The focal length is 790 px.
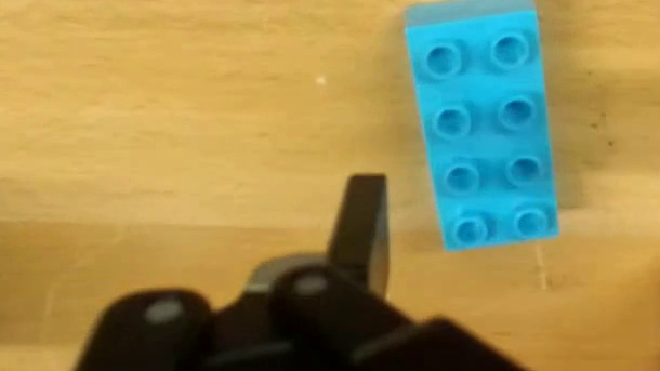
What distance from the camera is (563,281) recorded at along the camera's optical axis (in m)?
0.26

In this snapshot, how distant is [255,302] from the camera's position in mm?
120

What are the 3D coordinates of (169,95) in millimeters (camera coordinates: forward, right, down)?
(250, -47, -27)

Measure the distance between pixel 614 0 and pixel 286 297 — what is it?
151mm

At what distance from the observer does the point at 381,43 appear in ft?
0.76

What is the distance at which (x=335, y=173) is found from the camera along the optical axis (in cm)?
25.3

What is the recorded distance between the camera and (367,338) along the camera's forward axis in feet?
0.33

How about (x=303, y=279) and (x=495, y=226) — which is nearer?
(x=303, y=279)

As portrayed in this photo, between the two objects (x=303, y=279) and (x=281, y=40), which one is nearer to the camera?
(x=303, y=279)

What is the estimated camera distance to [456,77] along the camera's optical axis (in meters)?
0.20

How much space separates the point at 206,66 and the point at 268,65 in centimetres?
1.9

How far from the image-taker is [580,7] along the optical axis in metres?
0.22

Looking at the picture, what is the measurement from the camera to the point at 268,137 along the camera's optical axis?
25.1cm

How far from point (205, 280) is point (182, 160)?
0.04 metres

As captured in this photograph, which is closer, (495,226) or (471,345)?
(471,345)

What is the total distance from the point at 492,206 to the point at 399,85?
47 millimetres

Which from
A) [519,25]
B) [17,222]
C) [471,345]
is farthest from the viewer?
[17,222]

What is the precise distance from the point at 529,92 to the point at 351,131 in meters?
0.06

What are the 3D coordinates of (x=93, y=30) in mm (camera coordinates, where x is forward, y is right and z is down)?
(246, -68, -45)

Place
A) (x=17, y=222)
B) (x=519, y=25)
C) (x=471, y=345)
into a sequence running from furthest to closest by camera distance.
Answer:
(x=17, y=222), (x=519, y=25), (x=471, y=345)

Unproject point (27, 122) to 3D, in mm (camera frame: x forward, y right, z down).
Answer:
(261, -90, -19)

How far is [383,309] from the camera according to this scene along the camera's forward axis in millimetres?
107

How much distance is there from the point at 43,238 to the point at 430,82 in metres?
0.14
